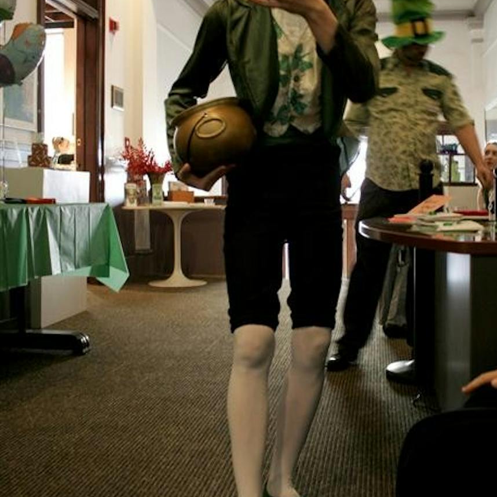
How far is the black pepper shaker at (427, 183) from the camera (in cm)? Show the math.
Endpoints: (423, 159), (425, 200)
True size ≈ 16.0 cm
Size in the image = sqrt((425 - 423)^2 + (200 - 159)^2) = 41 px
Focal length ≈ 700 px
Depth = focal length * true size / size in the image = 700 * 16.0 / 41 = 273.2 cm
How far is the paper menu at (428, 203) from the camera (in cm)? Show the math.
Endpoints: (408, 215), (446, 195)
True size ≈ 13.9 cm
Size in the image = sqrt((446 - 408)^2 + (215 - 195)^2) = 43 px
Depth = focal length * true size / size in the image = 700 * 13.9 / 43 = 226.3 cm
